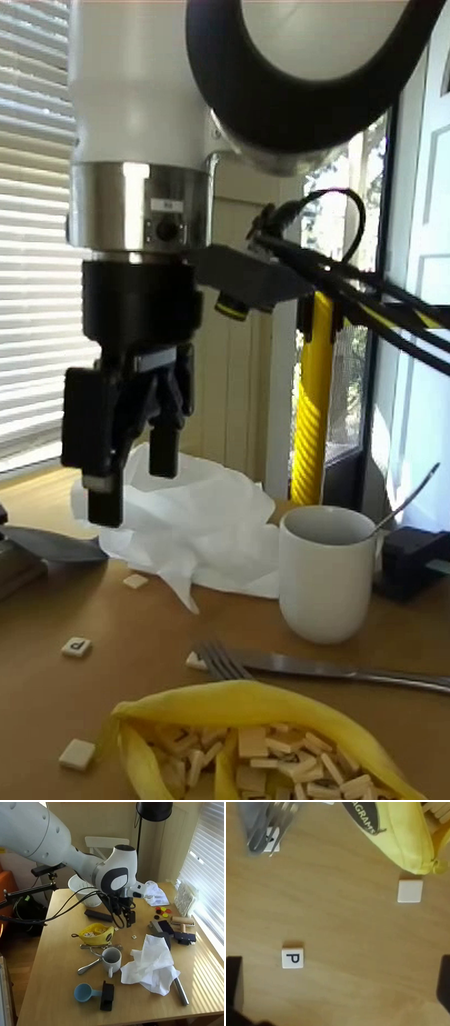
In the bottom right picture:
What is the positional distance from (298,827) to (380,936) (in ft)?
0.381

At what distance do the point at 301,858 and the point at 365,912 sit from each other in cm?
7.0

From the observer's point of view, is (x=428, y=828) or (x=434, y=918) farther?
(x=434, y=918)

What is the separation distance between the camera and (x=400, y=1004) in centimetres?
35.1

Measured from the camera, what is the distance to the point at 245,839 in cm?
27.7

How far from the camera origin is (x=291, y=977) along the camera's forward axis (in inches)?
12.77

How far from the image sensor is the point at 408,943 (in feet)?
1.082

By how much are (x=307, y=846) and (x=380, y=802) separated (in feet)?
0.226

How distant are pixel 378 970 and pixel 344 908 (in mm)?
67

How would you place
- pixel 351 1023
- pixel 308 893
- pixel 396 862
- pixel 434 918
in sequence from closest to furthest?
1. pixel 396 862
2. pixel 308 893
3. pixel 434 918
4. pixel 351 1023

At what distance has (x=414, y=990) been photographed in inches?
13.68

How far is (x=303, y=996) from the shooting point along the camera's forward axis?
333mm

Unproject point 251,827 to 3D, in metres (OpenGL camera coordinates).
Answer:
(-0.065, 0.066, -0.272)

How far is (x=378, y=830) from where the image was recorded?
0.260 meters

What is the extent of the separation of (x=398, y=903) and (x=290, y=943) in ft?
0.314

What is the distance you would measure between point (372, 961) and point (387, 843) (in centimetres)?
11.3

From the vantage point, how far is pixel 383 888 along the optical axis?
0.309 meters

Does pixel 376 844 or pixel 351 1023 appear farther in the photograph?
pixel 351 1023

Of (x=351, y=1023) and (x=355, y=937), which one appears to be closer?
(x=355, y=937)

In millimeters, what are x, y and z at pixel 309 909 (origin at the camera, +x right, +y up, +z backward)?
(-24, 3, -305)

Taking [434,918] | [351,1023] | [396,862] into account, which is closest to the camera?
[396,862]

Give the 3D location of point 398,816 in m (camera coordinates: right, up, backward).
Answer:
(0.038, 0.063, -0.248)

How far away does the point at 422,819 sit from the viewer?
0.255 m
